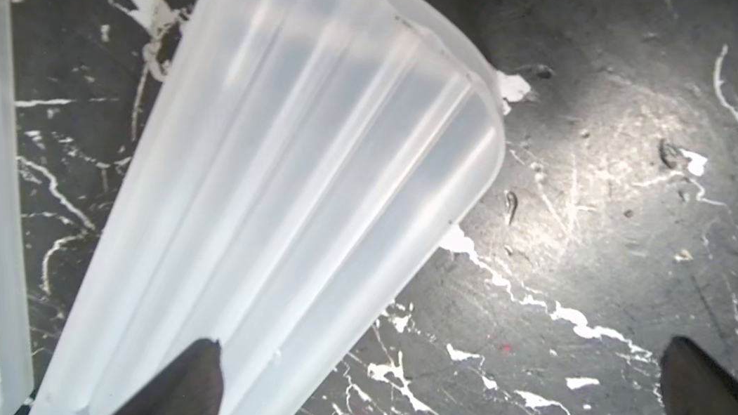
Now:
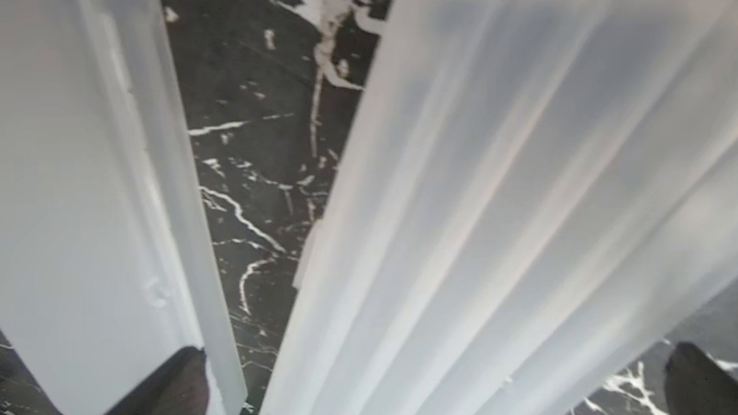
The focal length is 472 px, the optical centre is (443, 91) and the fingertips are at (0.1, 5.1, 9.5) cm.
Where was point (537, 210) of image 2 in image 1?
[298, 194]
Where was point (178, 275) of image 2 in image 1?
out of view
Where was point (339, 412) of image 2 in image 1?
[122, 389]
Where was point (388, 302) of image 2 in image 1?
[177, 271]
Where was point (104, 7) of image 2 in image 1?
out of view
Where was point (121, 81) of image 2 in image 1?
out of view
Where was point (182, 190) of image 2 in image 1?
out of view
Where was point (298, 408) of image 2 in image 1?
[81, 387]
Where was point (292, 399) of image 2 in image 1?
[76, 378]
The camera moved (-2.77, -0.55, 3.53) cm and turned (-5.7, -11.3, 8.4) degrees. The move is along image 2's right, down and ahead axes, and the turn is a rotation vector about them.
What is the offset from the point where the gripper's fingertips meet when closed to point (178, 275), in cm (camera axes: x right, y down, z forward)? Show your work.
Match in image 1: out of view, so can't triangulate
Depth by eye ≈ 13.3 cm
Right of the camera ≈ -7.5 cm
Down from the camera ≈ 4.8 cm
Offset = (right, down, depth) - fingertips = (-7.5, 4.8, 13.3) - (0.1, 5.1, 9.5) = (-7.6, -0.3, 3.8) cm
Between the fingers? no
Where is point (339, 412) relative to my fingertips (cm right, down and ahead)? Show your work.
Match in image 1: (122, 389)
Lens distortion: small
Without the rotation = (122, 389) rotated by (5.7, 11.3, -8.4) degrees = (291, 334)
Parallax in y = 334 - 412 = -78 px
Pixels from centre = 334 - 91 = 243 px
Depth = (focal length × move down - pixels from centre × move ahead) / parallax = (472 × (-0.55) - 243 × 3.53) / (-78) = (-259.6 - 857.79) / (-78) = -1117.39 / (-78) = 14.3 cm
Right of the camera ≈ -3.2 cm
Down from the camera ≈ 9.0 cm
Offset = (right, down, depth) - fingertips = (-3.2, 9.0, 14.3) - (0.1, 5.1, 9.5) = (-3.3, 3.9, 4.8) cm
Between the fingers? no
